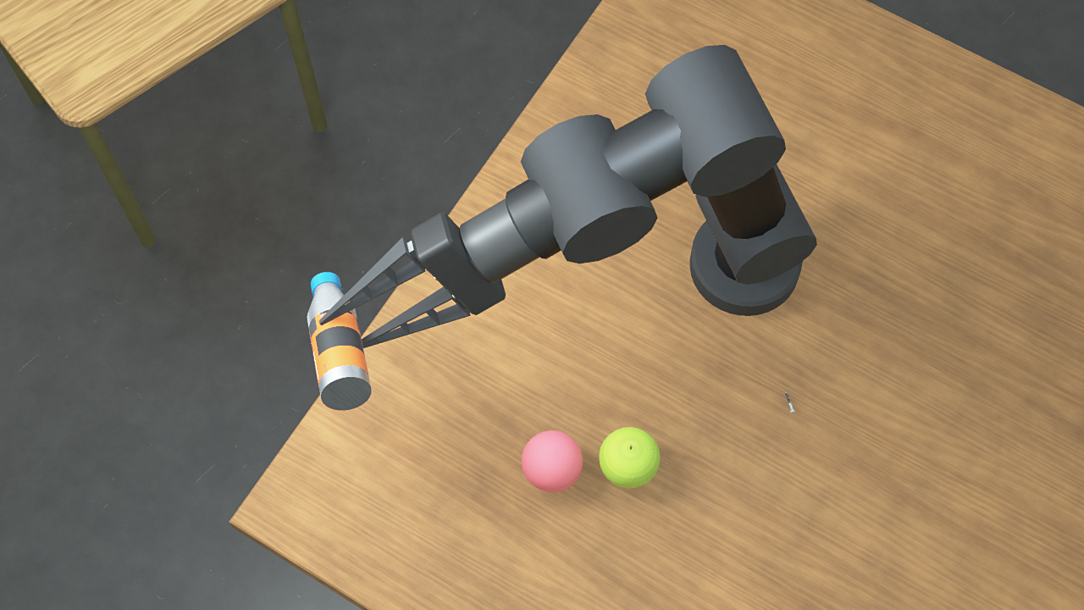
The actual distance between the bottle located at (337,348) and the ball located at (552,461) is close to 0.3 m.
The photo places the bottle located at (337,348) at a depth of 1.6 m.
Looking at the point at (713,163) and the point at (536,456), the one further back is the point at (536,456).
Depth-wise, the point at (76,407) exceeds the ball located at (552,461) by 1.1 m.
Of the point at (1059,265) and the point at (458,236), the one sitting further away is the point at (1059,265).
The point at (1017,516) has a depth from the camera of 1.8 m.
